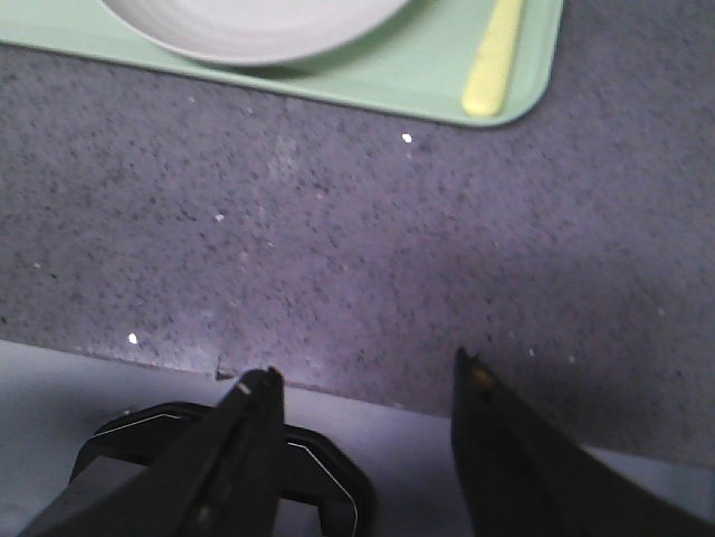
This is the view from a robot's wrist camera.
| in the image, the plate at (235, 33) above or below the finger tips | above |
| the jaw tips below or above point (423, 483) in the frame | above |
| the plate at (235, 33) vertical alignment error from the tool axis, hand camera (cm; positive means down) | -7.9 |
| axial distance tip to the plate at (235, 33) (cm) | 25.1 |
